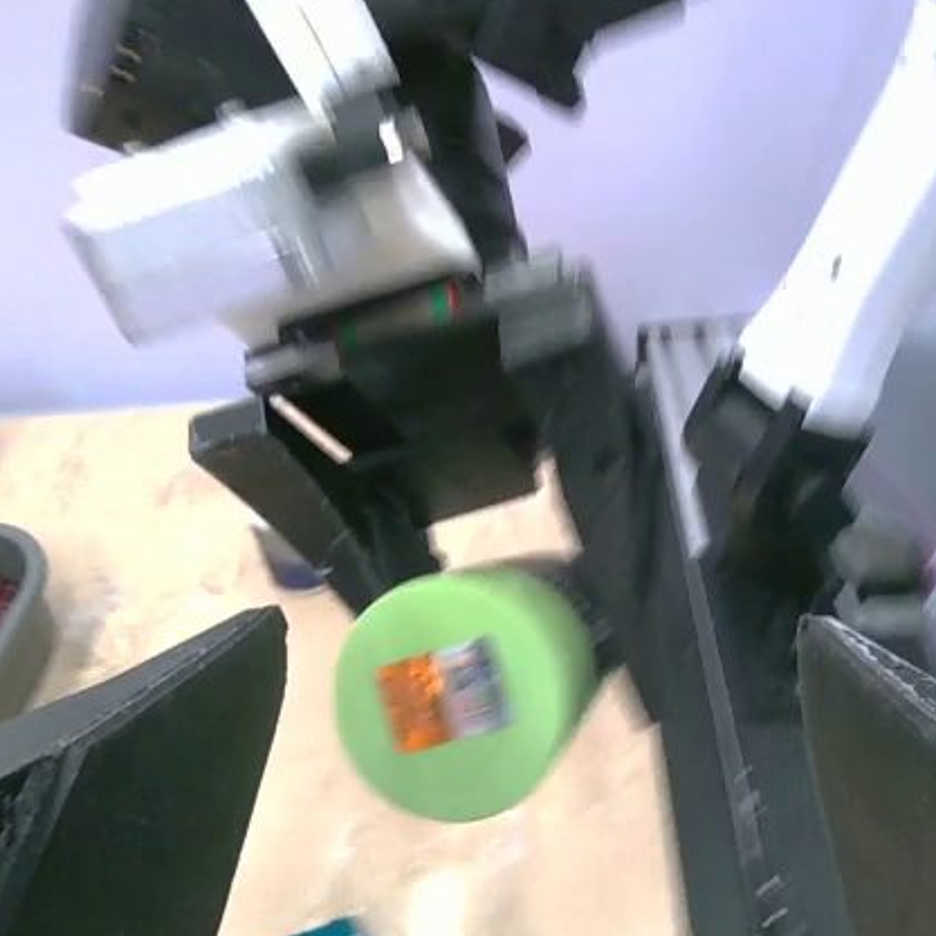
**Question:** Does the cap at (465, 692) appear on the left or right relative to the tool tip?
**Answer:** Left.

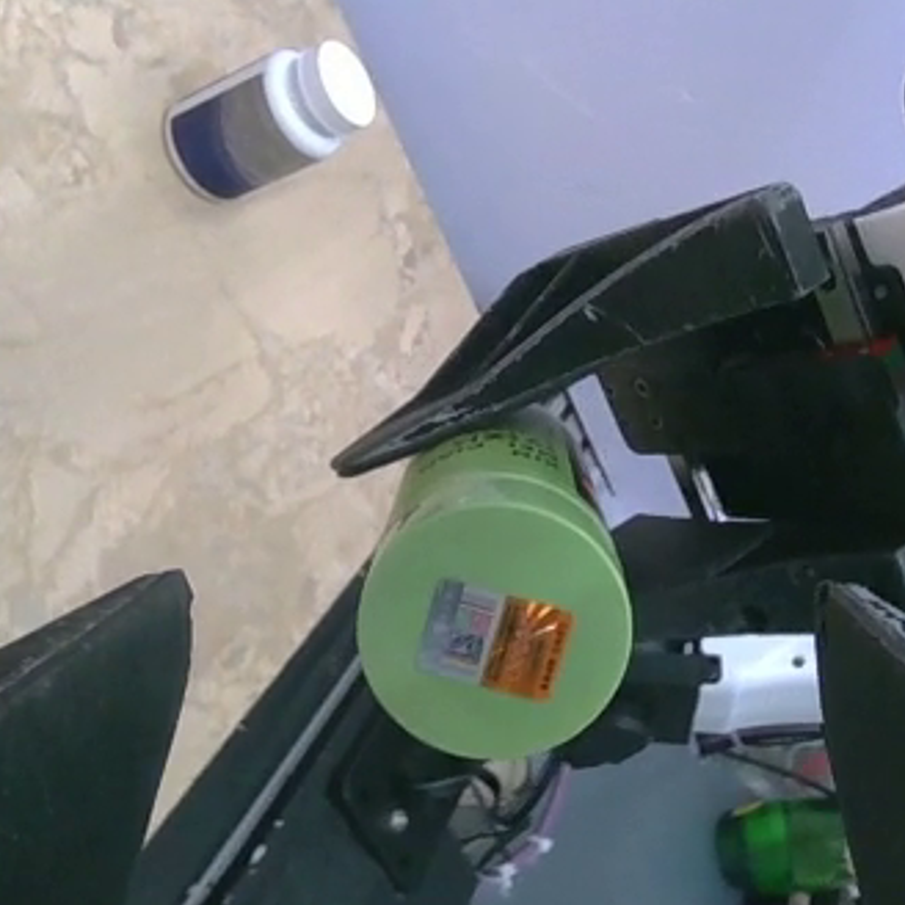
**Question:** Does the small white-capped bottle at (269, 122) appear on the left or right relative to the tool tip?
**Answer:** Left.

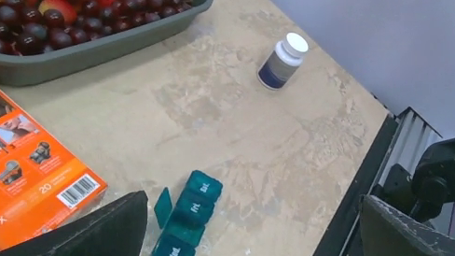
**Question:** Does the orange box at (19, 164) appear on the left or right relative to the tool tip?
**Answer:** Left.

